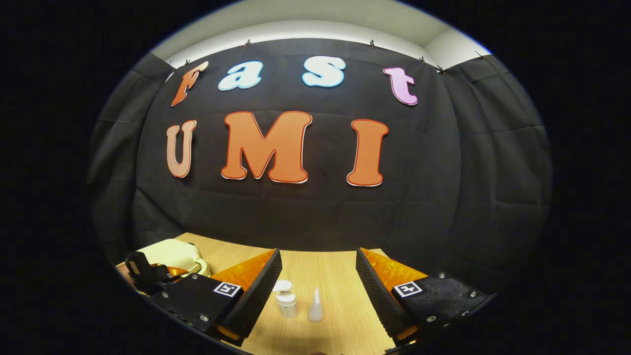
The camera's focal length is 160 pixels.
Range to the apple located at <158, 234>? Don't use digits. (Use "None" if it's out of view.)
None

